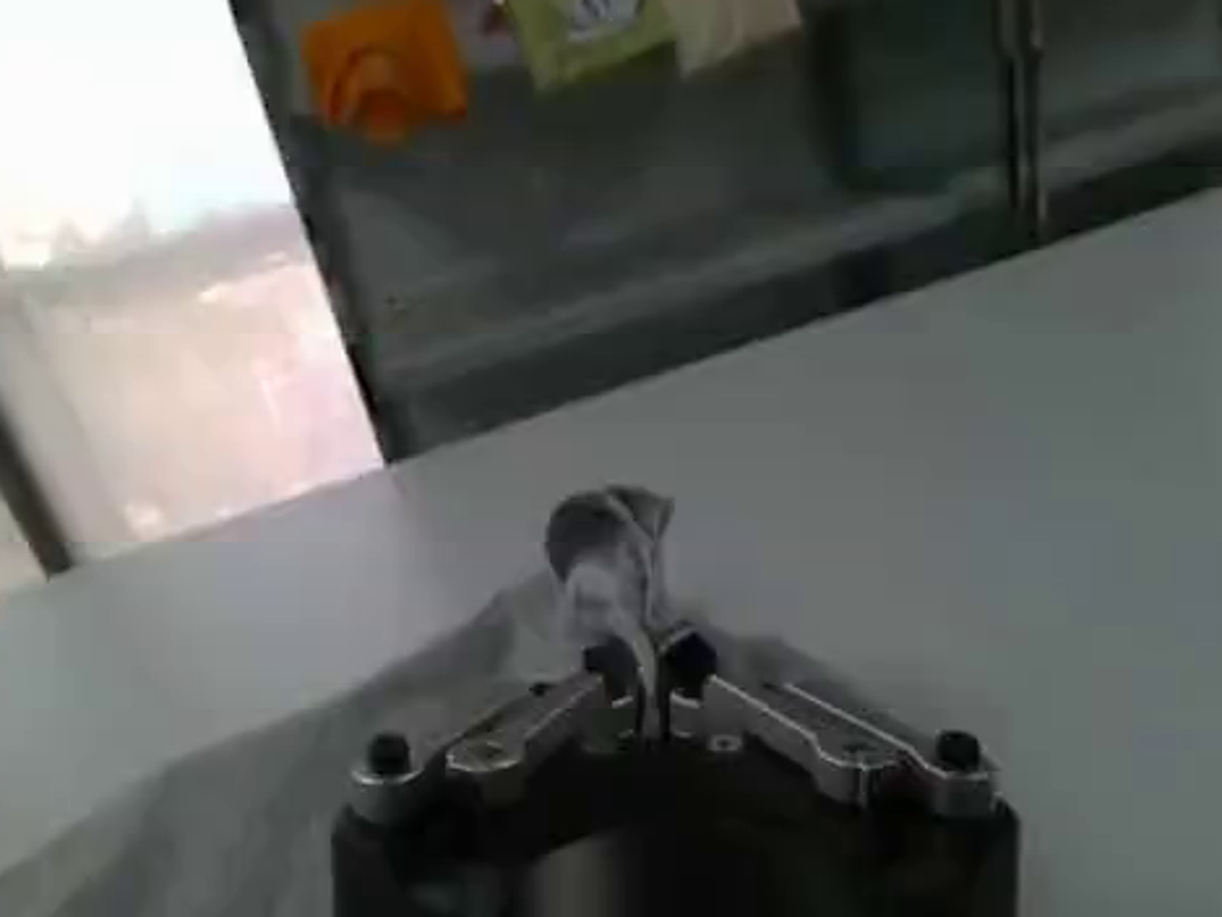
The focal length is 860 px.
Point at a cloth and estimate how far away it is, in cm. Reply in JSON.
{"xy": [379, 53], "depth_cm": 101.1}
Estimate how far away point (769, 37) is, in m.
1.151
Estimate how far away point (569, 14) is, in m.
1.073
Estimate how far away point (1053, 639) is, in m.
0.302
